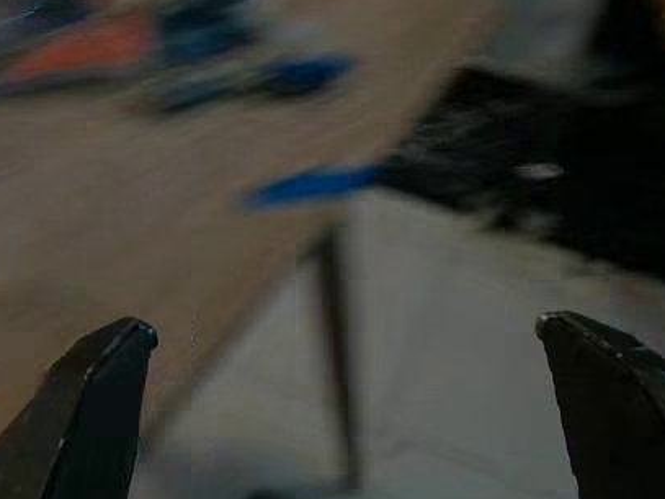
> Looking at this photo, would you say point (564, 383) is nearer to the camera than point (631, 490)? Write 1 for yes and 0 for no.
0
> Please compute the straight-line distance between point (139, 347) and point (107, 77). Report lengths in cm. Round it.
28 cm or so.
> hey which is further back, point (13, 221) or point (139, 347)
It would be point (13, 221).
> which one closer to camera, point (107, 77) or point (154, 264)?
Should be point (154, 264).
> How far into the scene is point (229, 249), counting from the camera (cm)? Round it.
Depth: 25 cm.
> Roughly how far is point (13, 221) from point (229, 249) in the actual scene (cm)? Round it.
About 8 cm apart.
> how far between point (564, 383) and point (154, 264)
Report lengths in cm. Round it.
I get 17 cm.
